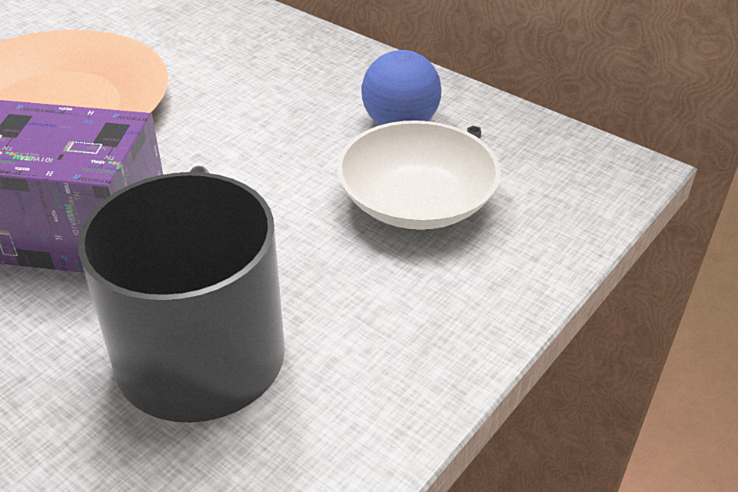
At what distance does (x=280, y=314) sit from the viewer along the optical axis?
1.453 ft

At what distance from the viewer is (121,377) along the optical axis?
0.431 metres

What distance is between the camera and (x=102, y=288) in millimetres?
383

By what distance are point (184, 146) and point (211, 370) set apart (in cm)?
24.2

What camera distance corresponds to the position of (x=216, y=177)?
0.438 metres

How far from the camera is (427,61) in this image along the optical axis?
59.7 cm

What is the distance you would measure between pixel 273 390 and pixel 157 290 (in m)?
0.090

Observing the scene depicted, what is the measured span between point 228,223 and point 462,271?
5.73 inches

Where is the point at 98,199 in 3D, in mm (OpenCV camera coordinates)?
(-147, -25, 470)

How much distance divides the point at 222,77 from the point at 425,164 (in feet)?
0.639

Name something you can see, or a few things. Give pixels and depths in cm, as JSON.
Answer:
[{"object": "mug", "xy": [193, 331], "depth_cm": 39.0}]

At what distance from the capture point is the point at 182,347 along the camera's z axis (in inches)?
15.58

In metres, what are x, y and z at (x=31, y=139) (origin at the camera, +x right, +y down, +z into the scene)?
(-0.193, -0.061, 0.493)

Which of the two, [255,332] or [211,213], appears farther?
[211,213]

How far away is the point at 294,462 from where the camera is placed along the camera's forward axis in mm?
417

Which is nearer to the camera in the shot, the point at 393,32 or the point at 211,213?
the point at 211,213

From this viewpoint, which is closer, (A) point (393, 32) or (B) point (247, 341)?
(B) point (247, 341)

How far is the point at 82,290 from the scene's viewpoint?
50.1 cm
